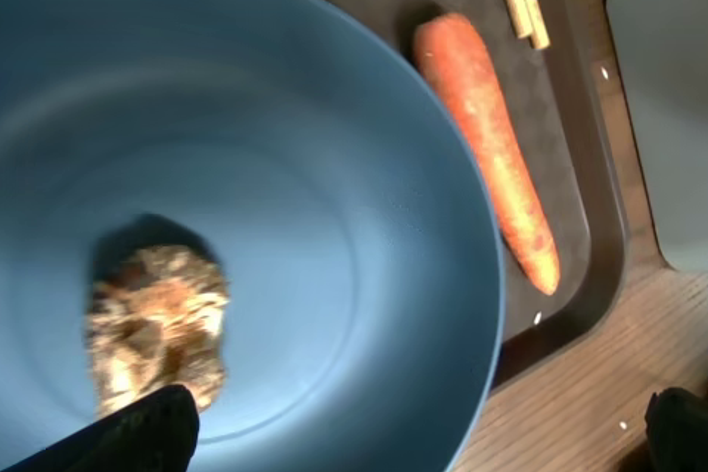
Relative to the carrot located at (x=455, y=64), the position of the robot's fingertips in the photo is lower.
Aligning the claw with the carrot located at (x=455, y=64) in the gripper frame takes 1.1 cm to the right and 5.3 cm up.
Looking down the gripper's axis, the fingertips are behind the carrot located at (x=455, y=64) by 12.8 cm.
